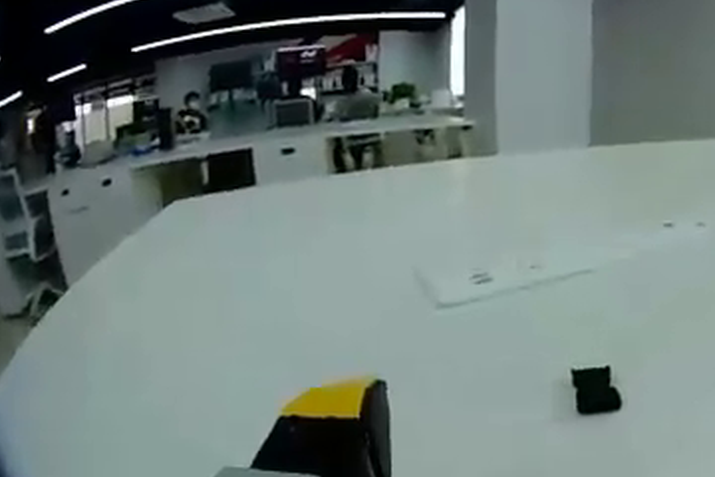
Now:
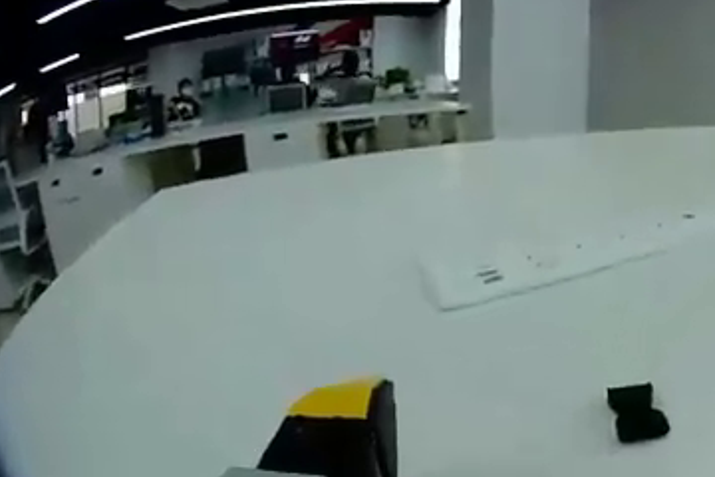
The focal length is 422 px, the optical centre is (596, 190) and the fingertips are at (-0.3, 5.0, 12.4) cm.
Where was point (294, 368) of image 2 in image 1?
[291, 373]
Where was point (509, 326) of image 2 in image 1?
[496, 320]
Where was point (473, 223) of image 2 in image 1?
[471, 232]
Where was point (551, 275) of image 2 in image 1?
[538, 276]
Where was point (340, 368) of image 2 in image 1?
[335, 370]
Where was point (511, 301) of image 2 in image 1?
[499, 299]
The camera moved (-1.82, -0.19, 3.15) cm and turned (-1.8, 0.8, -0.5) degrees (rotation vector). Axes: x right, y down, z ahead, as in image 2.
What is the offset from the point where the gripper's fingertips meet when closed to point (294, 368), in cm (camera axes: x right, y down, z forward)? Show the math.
Match in image 1: (291, 373)
Lens distortion: too large to triangulate
Estimated depth ≈ 15.7 cm
Right of the camera ≈ -15.1 cm
Down from the camera ≈ 8.9 cm
Offset = (right, down, depth) - fingertips = (-15.1, 8.9, 15.7) - (-0.3, 5.0, 12.4) = (-14.8, 3.9, 3.3) cm
Is that point where the fingertips would close? no
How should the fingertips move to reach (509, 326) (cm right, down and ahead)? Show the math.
Match in image 1: (496, 320)
Lens distortion: small
Corrected for the turn = (496, 320) rotated by (1.8, -0.8, 0.5) degrees = (490, 305)
Parallax in y = 305 - 326 = -21 px
Pixels from centre = 305 - 190 = 115 px
Depth = (focal length · move down - pixels from centre · move ahead) / parallax = (422 · (-0.19) - 115 · 3.15) / (-21) = (-80.18 - 362.25) / (-21) = -442.43 / (-21) = 21.1 cm
Right of the camera ≈ -4.6 cm
Down from the camera ≈ 7.2 cm
Offset = (right, down, depth) - fingertips = (-4.6, 7.2, 21.1) - (-0.3, 5.0, 12.4) = (-4.3, 2.2, 8.7) cm
Is that point where the fingertips would close? no
